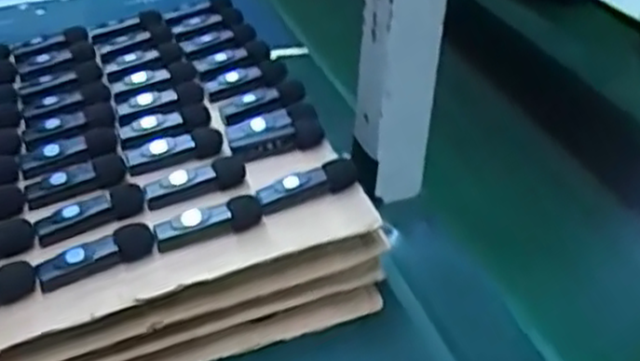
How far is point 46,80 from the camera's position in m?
0.56

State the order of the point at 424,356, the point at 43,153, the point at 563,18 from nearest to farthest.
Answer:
the point at 424,356 → the point at 43,153 → the point at 563,18

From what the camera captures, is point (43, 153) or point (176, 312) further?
point (43, 153)

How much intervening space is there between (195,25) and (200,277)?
0.30 metres

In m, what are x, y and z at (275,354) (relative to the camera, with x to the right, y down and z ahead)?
(-0.027, 0.104, 0.445)

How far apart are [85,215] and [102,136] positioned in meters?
0.08

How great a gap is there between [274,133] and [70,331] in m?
0.18

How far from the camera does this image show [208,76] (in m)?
0.56

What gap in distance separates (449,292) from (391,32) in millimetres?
173

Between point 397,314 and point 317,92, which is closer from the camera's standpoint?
point 397,314

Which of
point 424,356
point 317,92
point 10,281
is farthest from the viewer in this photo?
point 317,92

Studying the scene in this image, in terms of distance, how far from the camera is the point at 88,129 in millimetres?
504

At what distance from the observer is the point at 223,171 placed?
0.47m

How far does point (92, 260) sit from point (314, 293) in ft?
0.44

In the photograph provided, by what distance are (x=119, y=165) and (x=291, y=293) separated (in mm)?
138

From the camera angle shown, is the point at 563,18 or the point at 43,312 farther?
the point at 563,18

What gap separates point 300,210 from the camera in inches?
17.49

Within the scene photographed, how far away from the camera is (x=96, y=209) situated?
43.5 centimetres

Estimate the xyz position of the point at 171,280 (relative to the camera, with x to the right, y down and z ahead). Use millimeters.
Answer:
(-81, 54, 402)

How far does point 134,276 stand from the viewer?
1.341 ft

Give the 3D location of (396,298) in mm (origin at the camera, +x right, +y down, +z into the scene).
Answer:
(48, 74, 465)

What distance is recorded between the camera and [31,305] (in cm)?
39.9

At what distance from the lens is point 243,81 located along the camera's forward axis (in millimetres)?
548
